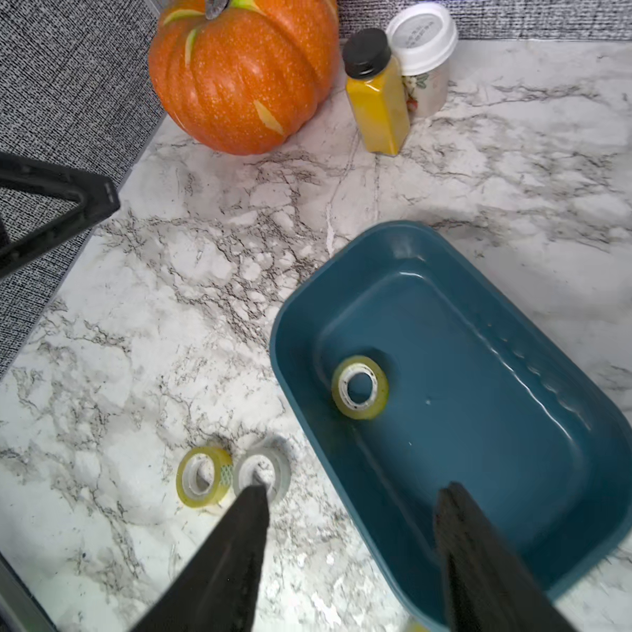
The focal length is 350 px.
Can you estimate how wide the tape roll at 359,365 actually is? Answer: About 1.9 in.
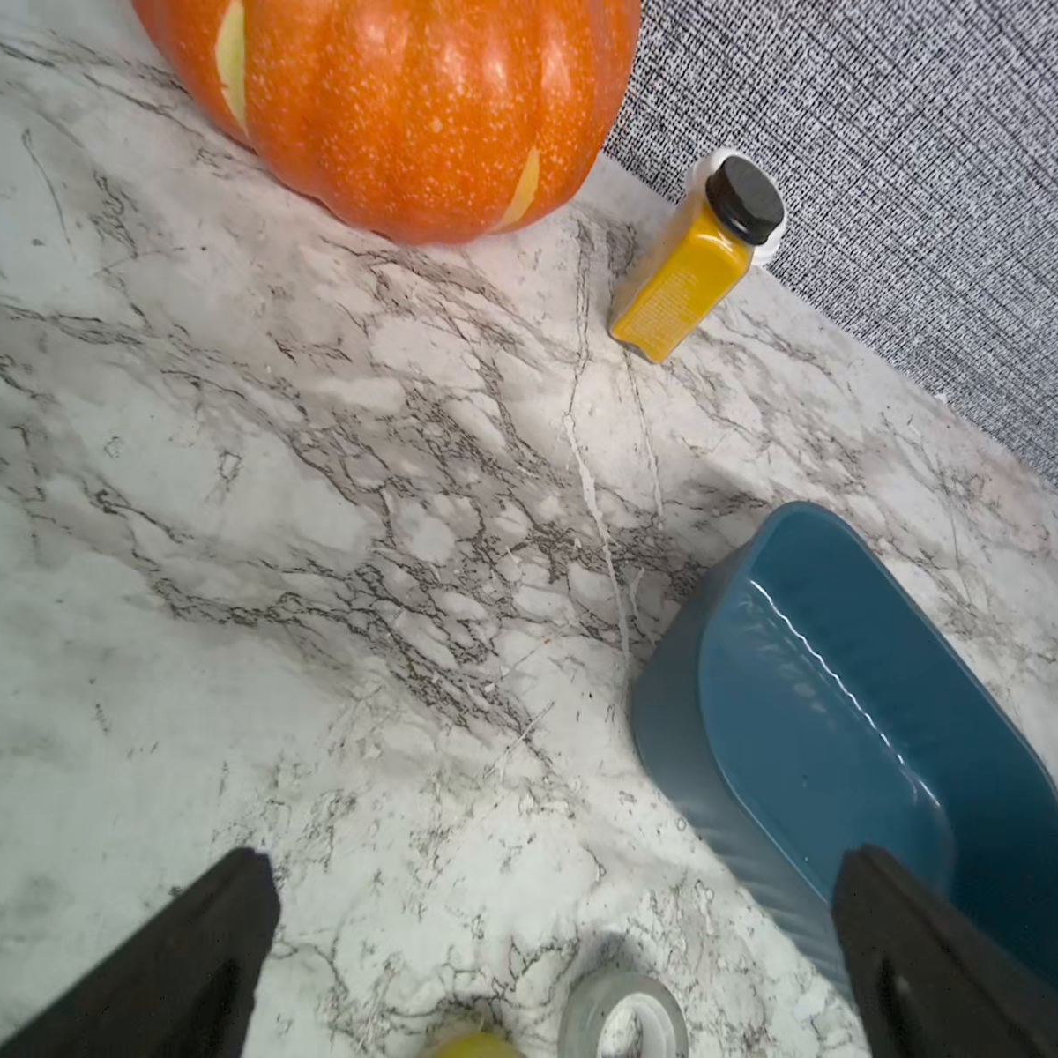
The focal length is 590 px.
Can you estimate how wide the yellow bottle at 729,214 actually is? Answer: About 1.9 in.
